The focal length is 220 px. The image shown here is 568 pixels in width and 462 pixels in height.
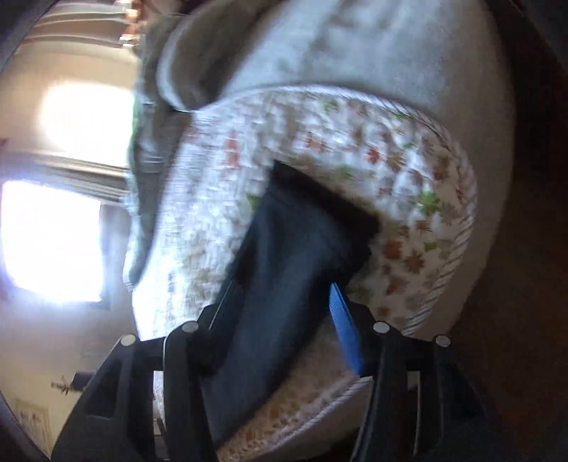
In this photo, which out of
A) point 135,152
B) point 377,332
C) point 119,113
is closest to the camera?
point 377,332

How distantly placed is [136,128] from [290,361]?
0.788 meters

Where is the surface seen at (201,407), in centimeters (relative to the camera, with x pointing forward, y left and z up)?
(4.1, 2.2, -4.6)

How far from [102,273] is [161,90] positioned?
241.8 cm

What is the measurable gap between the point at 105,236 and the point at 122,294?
2.461 ft

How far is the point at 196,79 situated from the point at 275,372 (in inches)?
22.07

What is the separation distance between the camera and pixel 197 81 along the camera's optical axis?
1.269 ft

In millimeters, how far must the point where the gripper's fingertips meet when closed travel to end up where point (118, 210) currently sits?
2353

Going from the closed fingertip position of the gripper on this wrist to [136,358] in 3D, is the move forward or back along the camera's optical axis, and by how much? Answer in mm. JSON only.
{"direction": "back", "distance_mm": 76}

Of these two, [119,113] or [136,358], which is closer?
[136,358]

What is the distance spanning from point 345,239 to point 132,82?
93.84 inches

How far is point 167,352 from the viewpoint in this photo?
0.055 m

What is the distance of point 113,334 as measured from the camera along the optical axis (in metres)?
1.999

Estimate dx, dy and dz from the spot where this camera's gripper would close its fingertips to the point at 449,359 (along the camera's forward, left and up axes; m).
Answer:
(-0.081, -0.054, -0.006)

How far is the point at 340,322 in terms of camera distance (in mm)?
89

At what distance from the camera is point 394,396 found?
40 millimetres

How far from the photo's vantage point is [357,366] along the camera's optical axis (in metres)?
0.062

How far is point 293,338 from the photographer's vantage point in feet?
0.424

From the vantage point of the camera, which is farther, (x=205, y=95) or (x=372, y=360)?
(x=205, y=95)

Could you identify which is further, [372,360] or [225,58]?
[225,58]

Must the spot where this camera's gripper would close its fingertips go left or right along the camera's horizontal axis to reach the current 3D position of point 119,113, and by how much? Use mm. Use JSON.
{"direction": "left", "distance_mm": 1558}

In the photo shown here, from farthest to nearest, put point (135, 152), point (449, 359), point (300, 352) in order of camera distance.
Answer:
point (135, 152), point (300, 352), point (449, 359)

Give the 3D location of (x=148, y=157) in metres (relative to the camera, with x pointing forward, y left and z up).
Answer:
(0.612, 0.475, 0.261)

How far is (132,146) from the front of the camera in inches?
22.83

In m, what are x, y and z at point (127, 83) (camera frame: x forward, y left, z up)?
(1.269, 1.513, 1.424)

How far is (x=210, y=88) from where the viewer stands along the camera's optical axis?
16.29 inches
